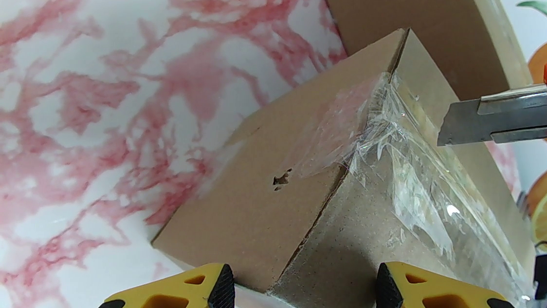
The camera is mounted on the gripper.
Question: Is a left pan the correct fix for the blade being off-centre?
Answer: no

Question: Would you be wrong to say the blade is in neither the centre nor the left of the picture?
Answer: no

